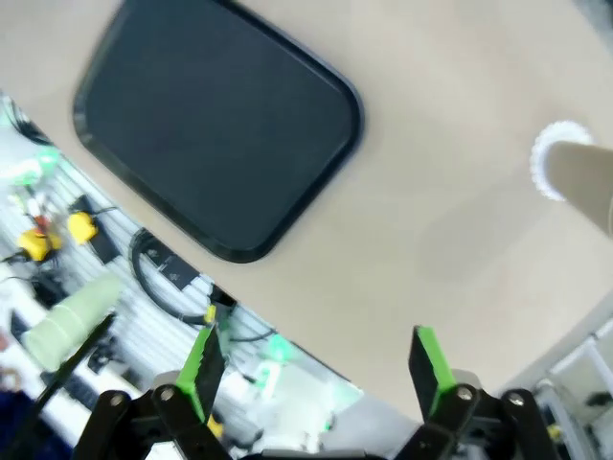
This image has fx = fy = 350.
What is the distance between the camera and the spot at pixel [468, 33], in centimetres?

29.4 centimetres.

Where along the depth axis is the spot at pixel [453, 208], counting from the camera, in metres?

0.375 metres.

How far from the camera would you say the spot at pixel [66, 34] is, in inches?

13.4 inches.

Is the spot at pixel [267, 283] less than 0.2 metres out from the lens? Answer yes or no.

No.

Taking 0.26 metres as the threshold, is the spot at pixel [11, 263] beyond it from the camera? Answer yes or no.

Yes.

